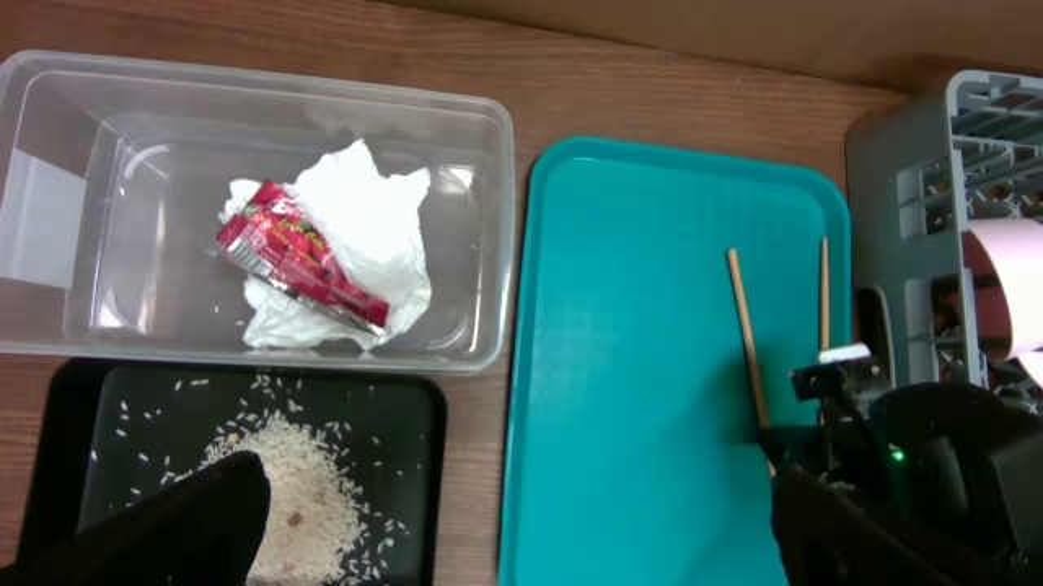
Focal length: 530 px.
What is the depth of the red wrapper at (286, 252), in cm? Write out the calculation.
Physical size ≈ 12.0 cm
Edge pixels: (243, 211), (367, 329)
Size in the image = √((367 − 243)² + (329 − 211)²) = 171 px
Distance = focal length × physical size / size in the image = 530 × 12.0 / 171 = 37.2 cm
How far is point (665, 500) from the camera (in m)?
0.447
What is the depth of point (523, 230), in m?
0.456
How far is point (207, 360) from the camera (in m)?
0.365
